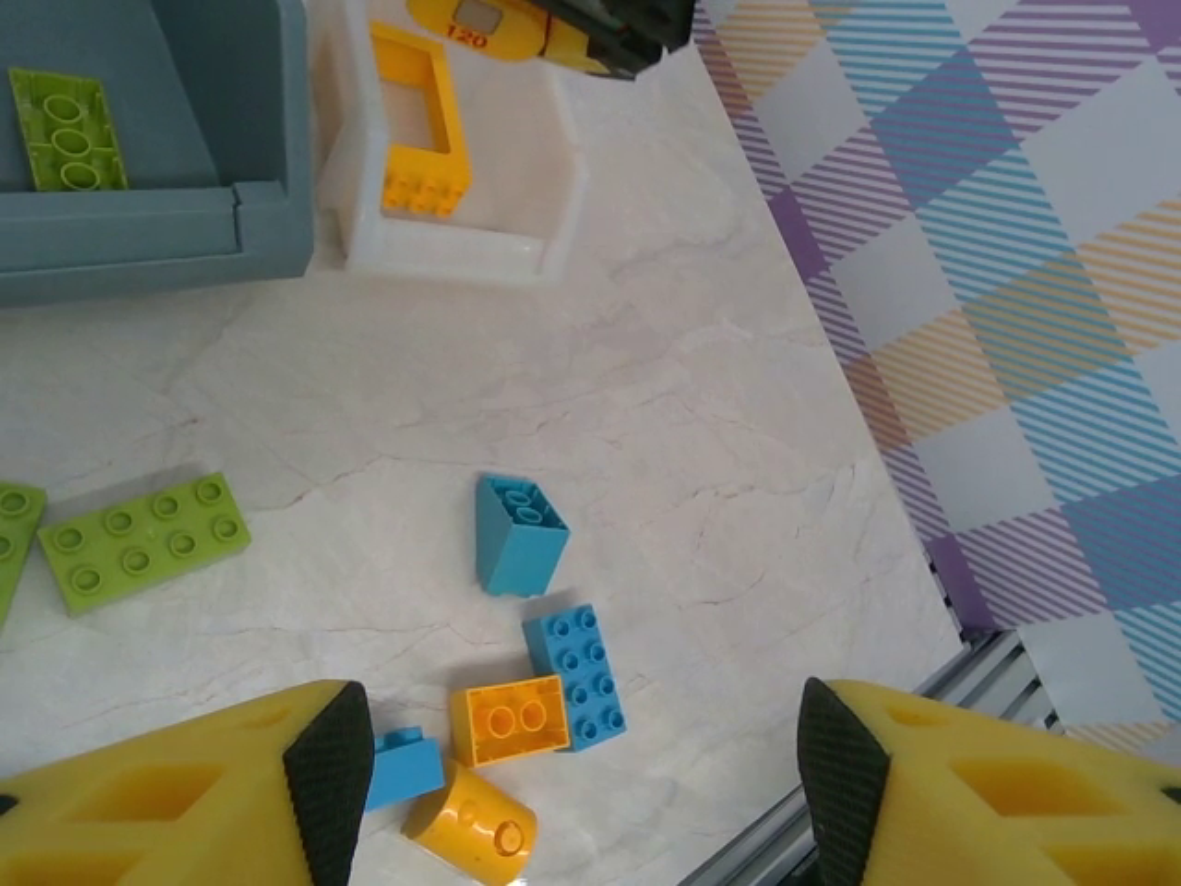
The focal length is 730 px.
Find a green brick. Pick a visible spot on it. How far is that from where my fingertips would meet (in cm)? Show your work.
Where the fingertips would meet: at (586, 719), depth: about 9.3 cm
Green brick: at (141, 543), depth: about 26.6 cm
Forward = object depth - fingertip depth = 26.6 - 9.3 = 17.3 cm
Right of the fingertips: about -16.3 cm
Down from the fingertips: about 0.1 cm
Total distance = sqrt(forward^2 + right^2 + down^2) = sqrt(17.3^2 + (-16.3)^2 + 0.1^2) = 23.8 cm
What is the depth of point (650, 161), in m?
0.55
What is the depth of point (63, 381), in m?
0.29
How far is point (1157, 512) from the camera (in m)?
0.52
